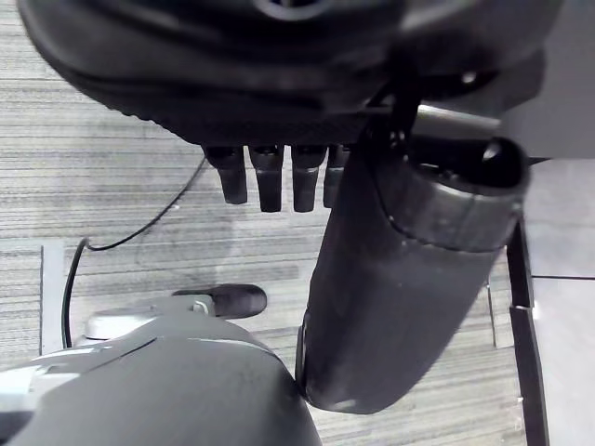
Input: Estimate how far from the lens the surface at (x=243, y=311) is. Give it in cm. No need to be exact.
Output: 56 centimeters
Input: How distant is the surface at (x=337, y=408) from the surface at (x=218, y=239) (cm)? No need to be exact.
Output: 54 centimeters
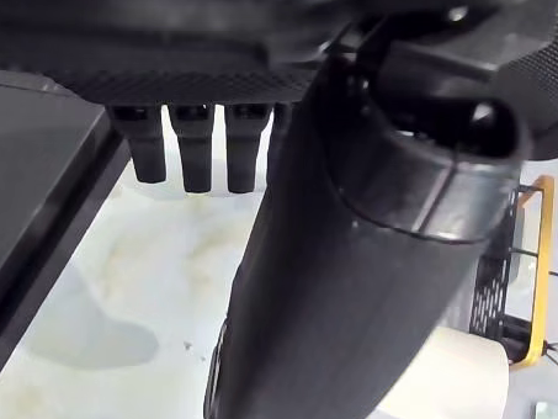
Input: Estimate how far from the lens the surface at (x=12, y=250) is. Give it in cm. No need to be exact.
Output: 21 centimeters
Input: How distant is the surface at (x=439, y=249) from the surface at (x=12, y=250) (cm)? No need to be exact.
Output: 24 centimeters
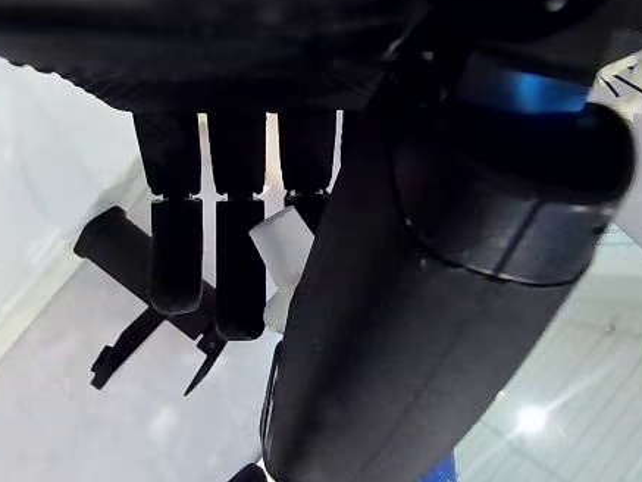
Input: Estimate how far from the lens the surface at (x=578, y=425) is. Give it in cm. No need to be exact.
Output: 65 centimeters
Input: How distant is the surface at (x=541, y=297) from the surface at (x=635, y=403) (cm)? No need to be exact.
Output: 78 centimeters
